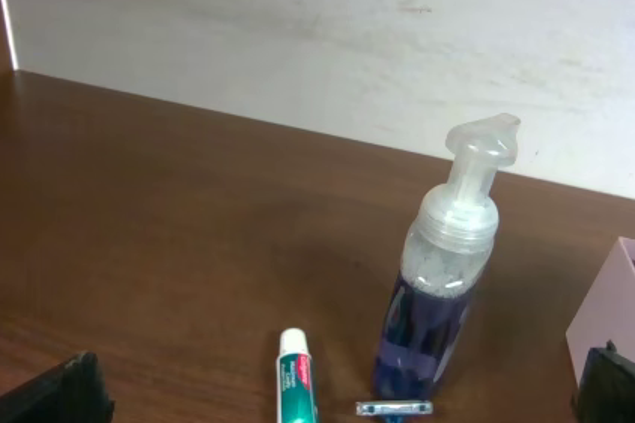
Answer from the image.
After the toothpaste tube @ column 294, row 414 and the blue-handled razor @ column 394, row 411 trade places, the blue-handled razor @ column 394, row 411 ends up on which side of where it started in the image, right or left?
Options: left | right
left
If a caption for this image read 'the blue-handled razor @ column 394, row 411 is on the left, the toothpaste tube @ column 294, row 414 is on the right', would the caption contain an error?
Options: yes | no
yes
